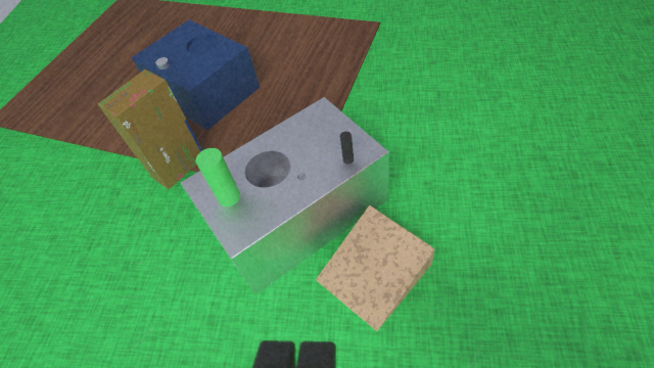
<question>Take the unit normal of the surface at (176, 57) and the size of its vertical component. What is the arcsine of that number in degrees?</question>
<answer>90</answer>
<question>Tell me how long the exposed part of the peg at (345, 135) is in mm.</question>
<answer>29</answer>
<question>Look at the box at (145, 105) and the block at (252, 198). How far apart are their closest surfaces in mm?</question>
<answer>65</answer>
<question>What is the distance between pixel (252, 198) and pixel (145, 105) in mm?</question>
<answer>132</answer>
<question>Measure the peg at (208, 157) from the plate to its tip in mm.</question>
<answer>48</answer>
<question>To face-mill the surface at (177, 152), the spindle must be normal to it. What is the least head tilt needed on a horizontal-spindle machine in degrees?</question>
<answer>0</answer>
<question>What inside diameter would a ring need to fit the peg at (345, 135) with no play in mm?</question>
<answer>9</answer>
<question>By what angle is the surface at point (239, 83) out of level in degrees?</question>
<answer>90</answer>
